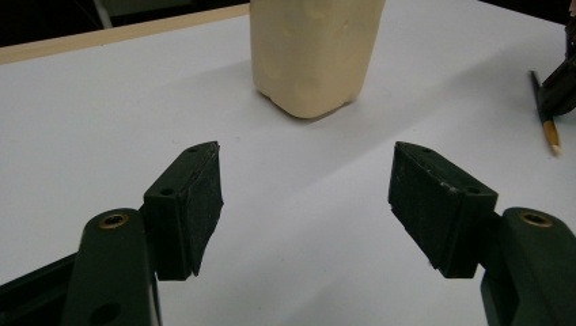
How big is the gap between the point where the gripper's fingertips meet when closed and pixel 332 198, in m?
0.09

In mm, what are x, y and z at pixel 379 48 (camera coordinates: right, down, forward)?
(114, -143, 365)

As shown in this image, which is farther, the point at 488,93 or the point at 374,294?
the point at 488,93

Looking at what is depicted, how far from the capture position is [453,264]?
7.9 cm

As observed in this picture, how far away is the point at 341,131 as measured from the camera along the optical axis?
0.25m

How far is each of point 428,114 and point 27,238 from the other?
30.6 cm

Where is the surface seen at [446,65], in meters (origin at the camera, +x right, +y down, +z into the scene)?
(0.184, -0.113, 0.340)

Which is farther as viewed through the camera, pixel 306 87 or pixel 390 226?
pixel 306 87

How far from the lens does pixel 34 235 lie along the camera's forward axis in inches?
6.48

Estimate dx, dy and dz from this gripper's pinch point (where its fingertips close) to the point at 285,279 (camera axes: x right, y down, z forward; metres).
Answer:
(-0.011, 0.054, 0.042)

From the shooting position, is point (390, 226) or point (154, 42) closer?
point (390, 226)

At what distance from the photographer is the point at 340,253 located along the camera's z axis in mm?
168

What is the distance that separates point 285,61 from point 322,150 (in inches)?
2.82

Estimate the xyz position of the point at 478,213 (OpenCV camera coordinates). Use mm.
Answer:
(48, 13, 74)

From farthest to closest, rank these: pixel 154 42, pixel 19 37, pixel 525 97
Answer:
pixel 19 37
pixel 154 42
pixel 525 97

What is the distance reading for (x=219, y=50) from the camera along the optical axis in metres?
0.34

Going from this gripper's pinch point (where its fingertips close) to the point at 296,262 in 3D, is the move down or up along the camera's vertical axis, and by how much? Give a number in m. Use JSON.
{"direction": "down", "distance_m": 0.047}

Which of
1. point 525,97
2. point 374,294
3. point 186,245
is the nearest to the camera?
point 186,245

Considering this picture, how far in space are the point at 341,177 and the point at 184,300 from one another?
124mm

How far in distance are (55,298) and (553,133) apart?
13.40 inches

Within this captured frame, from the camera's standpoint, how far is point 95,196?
18.6 cm

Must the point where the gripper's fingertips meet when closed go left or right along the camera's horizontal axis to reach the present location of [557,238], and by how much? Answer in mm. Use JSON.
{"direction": "right", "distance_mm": 48}

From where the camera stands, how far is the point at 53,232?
0.17 metres

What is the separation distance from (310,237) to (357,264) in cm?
3.0

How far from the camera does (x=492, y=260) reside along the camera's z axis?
0.07m

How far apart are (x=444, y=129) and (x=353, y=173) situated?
105 millimetres

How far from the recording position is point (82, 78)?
28.5 centimetres
